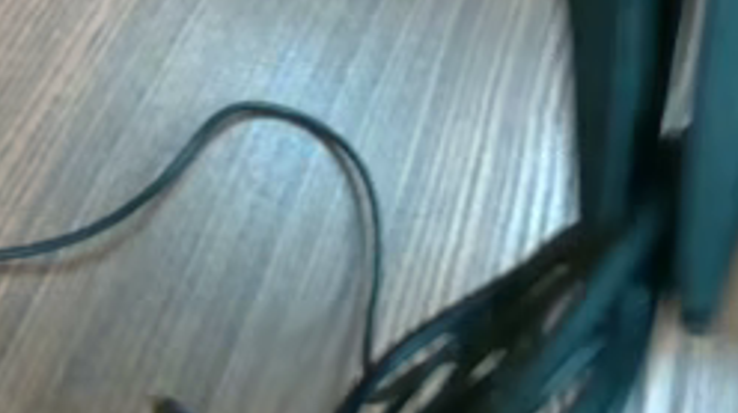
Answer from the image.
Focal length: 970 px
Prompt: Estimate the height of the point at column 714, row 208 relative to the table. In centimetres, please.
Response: The point at column 714, row 208 is 23.4 centimetres above the table.

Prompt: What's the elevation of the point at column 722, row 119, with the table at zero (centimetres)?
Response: The point at column 722, row 119 is 24.0 centimetres above the table.

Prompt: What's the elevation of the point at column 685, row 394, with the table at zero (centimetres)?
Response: Relative to the table, the height of the point at column 685, row 394 is 0.0 centimetres.

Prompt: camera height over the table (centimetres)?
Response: The camera is 30.4 centimetres above the table.

